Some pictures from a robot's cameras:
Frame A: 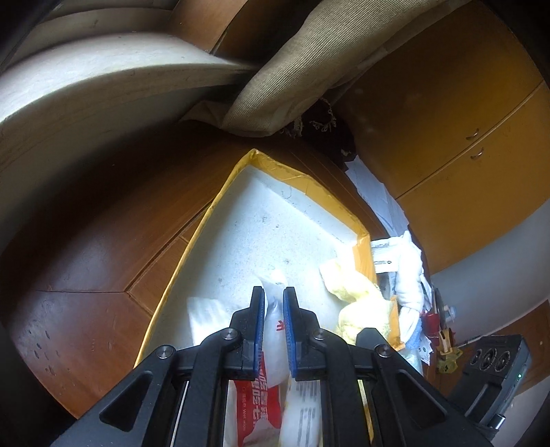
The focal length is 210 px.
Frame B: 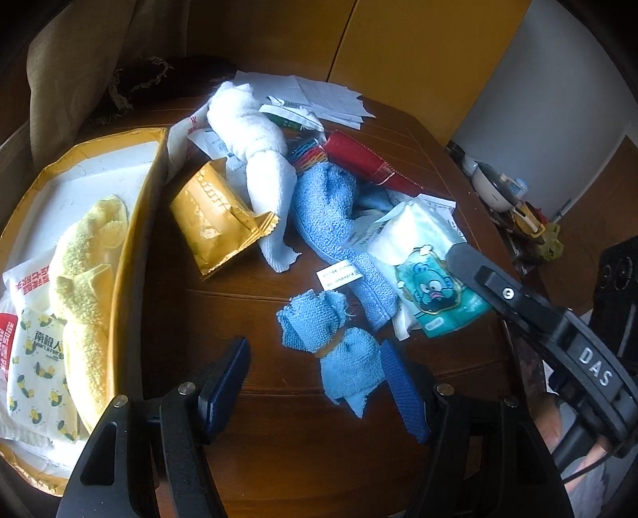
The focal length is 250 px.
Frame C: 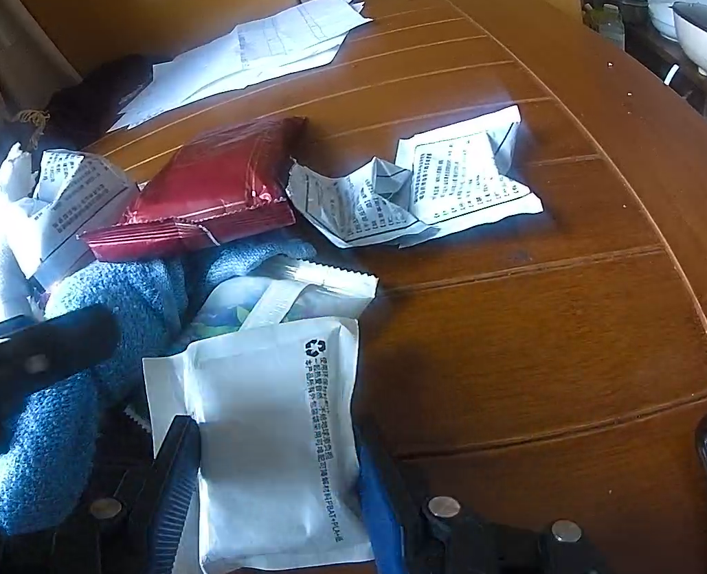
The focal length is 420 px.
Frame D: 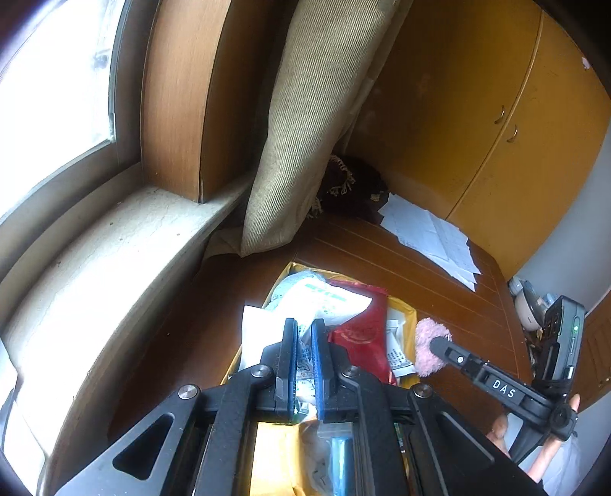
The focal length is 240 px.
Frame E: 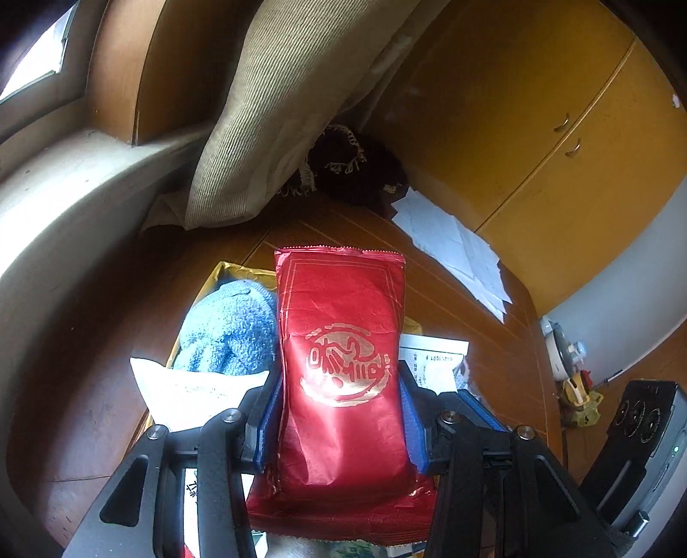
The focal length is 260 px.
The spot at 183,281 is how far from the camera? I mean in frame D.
approx. 10.6 inches
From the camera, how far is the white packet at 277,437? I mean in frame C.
approx. 4.3 inches
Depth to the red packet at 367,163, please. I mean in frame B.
approx. 6.8 inches
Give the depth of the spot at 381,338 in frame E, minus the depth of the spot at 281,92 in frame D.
-2.8 inches
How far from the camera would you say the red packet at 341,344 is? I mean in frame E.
approx. 4.3 inches
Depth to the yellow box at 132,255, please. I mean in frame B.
approx. 4.3 inches
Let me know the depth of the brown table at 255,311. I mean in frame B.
approx. 6.4 inches
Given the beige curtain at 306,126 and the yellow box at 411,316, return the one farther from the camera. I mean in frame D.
the yellow box
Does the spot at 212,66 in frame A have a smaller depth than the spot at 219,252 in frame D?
yes
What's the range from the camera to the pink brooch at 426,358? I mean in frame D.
approx. 8.3 inches
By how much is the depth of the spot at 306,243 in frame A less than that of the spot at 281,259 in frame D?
4.1 inches
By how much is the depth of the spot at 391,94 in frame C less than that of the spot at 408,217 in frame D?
11.8 inches
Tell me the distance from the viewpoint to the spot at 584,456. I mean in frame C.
approx. 4.2 inches
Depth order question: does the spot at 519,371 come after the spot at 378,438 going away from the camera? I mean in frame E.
yes
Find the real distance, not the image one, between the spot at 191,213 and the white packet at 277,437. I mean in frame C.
approx. 3.8 inches
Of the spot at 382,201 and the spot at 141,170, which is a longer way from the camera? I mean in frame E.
the spot at 382,201
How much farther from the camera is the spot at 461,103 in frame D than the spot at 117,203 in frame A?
10.8 inches
